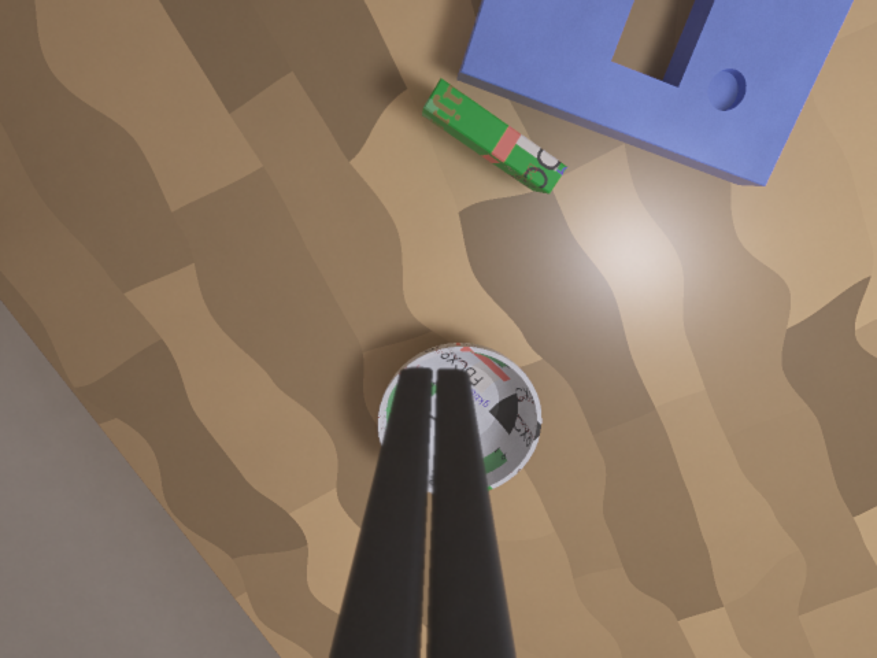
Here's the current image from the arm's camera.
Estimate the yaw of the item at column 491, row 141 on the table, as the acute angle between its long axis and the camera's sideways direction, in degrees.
Approximately 33°.
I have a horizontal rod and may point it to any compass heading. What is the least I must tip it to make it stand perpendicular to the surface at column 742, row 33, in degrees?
Approximately 90°.
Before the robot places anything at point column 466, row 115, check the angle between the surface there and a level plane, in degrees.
Approximately 0°.
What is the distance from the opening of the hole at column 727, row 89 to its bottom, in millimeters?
Approximately 7 mm.
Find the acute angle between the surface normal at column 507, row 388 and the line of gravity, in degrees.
Approximately 40°.
